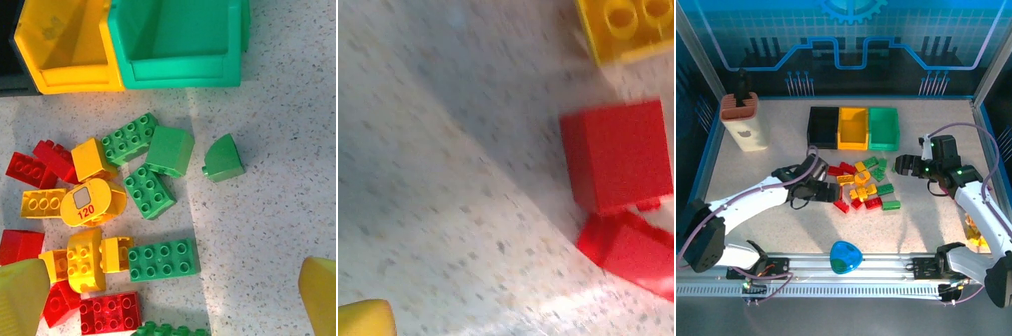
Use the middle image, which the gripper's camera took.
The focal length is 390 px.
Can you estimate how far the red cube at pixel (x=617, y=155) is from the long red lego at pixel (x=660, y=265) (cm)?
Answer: About 4.9 cm apart.
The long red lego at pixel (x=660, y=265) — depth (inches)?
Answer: That's 6.1 in.
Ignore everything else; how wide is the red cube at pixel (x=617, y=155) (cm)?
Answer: Just about 4.1 cm.
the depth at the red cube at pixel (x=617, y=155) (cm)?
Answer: About 14.1 cm from the camera.
